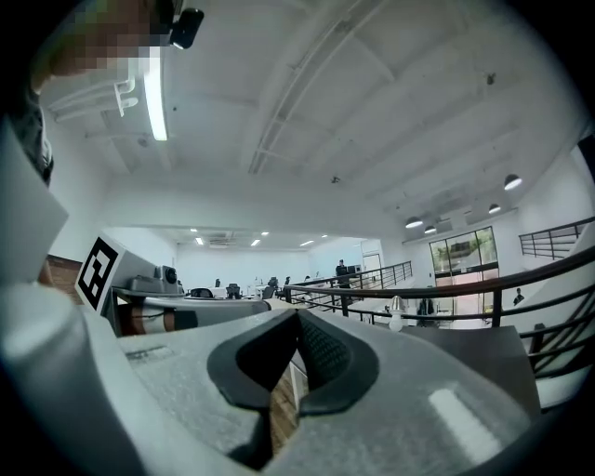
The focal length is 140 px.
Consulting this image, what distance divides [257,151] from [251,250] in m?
5.39

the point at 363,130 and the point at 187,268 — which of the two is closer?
the point at 363,130

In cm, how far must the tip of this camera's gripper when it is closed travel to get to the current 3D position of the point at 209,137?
298.3

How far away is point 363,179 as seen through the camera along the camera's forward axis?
3822 mm

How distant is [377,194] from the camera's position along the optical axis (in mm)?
4546

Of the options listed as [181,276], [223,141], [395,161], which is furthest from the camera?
[181,276]

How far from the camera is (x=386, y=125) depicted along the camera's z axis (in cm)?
206.2

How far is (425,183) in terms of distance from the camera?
363.8 cm

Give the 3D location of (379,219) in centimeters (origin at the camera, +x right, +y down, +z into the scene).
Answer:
(327.6, -72.9, 521.9)

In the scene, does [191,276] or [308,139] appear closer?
[308,139]

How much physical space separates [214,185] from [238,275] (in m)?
4.99

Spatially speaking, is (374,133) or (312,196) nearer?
(374,133)

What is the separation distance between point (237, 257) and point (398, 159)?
23.876ft

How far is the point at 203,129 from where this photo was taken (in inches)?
67.43

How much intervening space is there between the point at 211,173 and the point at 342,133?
9.138 ft

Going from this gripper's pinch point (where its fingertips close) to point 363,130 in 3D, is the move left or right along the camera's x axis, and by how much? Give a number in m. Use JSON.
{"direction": "right", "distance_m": 1.303}

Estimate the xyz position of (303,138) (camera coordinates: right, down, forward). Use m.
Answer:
(0.085, -1.958, 2.409)

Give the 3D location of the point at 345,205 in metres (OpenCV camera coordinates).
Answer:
(1.456, -1.005, 4.238)

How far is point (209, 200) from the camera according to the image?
2.44 m

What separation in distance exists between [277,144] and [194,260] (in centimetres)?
618.6

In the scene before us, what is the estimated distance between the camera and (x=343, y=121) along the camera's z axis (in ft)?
6.81

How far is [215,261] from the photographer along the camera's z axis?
602.0 centimetres

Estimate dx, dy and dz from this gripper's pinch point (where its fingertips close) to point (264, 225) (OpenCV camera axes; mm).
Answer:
(-738, -318, 2841)

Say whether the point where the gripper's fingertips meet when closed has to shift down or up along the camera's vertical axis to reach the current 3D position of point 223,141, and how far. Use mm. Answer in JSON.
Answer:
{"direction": "up", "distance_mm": 1778}

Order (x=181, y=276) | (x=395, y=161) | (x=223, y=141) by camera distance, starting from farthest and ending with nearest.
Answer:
(x=181, y=276) → (x=395, y=161) → (x=223, y=141)

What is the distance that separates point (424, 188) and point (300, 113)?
491.0 cm

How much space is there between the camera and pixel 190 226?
2208mm
